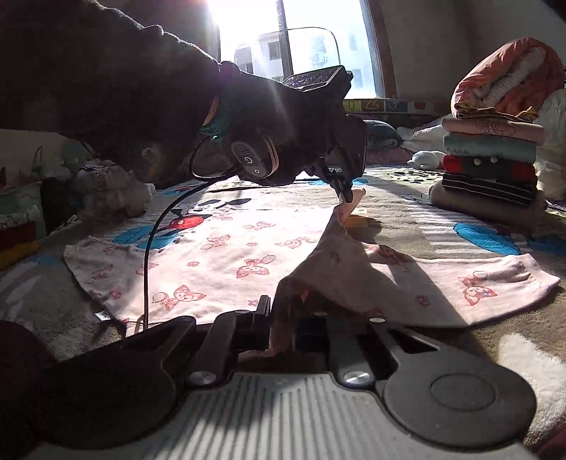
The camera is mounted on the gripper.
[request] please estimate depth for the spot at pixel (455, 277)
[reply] ~0.213 m
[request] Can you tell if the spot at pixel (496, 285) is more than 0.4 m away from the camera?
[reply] no
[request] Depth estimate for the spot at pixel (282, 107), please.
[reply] ~0.218 m
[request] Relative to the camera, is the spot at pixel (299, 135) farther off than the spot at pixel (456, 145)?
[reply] no
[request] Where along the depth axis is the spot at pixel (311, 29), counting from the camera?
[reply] ~1.507 m
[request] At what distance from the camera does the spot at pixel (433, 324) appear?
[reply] ~0.161 m
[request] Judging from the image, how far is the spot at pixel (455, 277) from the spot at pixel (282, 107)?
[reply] ~0.229 m
